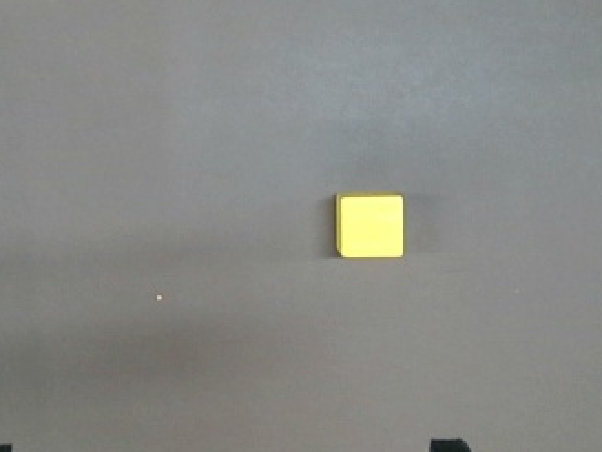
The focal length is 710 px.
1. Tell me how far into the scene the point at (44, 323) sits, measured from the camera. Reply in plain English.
Maybe 61.5 centimetres.
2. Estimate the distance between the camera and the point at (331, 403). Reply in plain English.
Looks like 63.0 centimetres.
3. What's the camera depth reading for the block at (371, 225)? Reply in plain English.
That's 56.5 centimetres.
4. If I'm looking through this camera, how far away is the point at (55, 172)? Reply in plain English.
About 60.1 centimetres.
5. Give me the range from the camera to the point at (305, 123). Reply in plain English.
Its depth is about 60.2 centimetres.
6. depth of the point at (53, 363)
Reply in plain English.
Approximately 62.0 centimetres.
